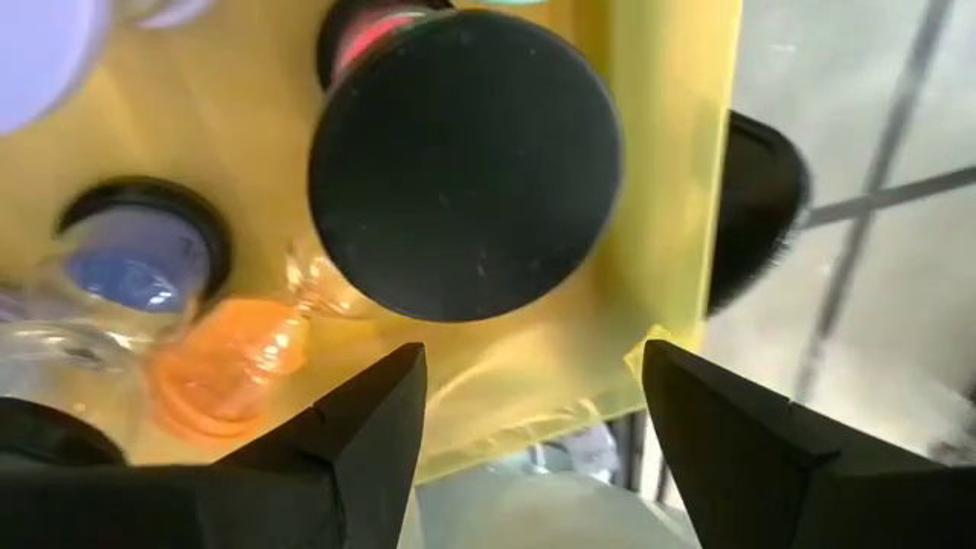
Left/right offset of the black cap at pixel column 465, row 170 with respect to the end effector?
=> 1.5cm to the left.
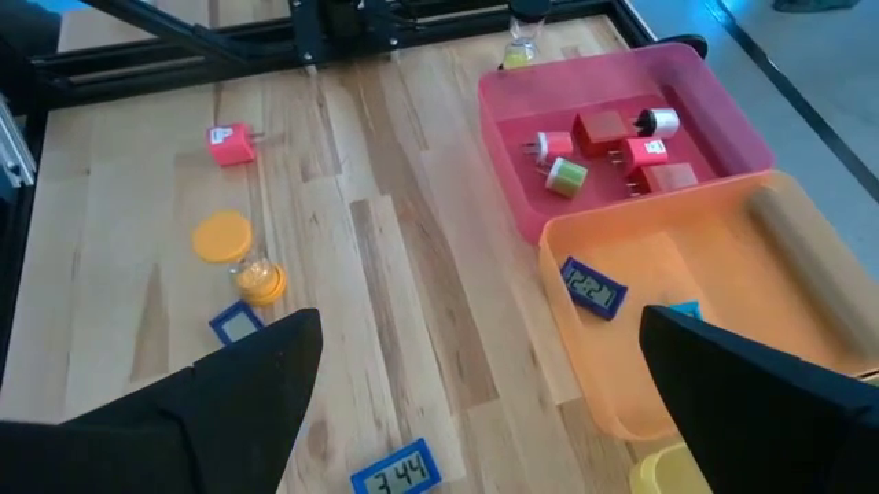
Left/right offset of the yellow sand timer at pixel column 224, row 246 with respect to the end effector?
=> 17.8cm to the left.
